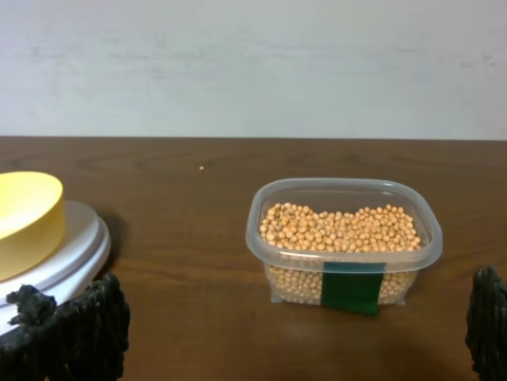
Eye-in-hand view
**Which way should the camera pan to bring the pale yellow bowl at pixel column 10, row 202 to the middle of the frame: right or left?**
left

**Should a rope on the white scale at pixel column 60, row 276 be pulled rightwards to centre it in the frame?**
yes

